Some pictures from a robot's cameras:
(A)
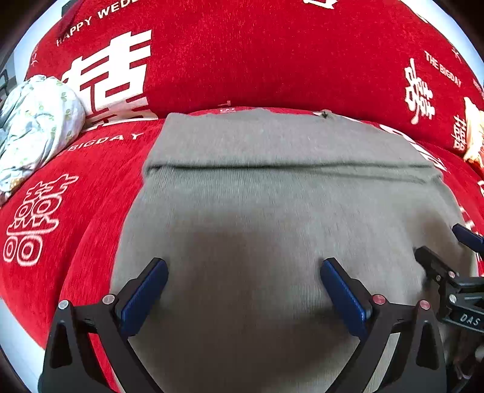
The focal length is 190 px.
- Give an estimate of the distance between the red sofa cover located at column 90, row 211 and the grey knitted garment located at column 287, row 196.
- 0.227 m
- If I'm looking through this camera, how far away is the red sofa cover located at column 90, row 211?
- 0.172 m
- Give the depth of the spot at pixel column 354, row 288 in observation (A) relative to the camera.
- 0.072 m
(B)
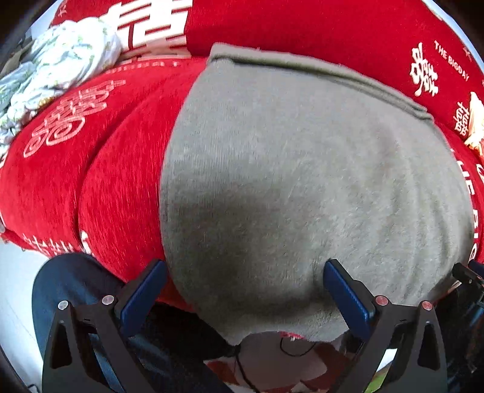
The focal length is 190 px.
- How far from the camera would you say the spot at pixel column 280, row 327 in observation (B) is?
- 0.108 m
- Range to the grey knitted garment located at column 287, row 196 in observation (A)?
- 0.147 m
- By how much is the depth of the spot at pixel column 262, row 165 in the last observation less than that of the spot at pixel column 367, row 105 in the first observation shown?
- 0.227 m
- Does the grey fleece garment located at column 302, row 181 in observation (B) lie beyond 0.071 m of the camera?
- yes
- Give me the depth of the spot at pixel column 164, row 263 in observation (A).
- 0.102 m
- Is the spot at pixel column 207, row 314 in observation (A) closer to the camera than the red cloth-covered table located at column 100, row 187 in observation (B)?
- yes
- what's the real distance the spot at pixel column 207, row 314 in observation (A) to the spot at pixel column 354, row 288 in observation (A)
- 0.079 m
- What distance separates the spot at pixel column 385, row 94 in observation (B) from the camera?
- 0.185 m
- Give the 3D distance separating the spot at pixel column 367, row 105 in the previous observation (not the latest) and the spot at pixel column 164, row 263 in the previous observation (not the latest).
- 0.516 m
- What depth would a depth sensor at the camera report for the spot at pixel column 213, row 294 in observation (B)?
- 0.109 m
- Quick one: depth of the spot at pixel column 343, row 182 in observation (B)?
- 0.109 m
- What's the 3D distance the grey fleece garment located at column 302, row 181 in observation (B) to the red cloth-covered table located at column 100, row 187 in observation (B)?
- 0.161 m
